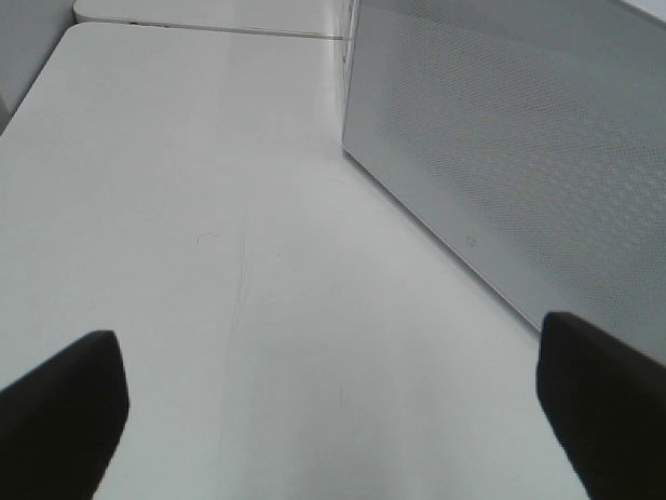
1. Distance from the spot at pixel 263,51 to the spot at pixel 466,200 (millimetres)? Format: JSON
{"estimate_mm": 369}
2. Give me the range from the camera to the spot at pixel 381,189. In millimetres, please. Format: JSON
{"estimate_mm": 515}
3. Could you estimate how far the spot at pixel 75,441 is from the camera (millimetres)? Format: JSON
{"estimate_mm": 101}
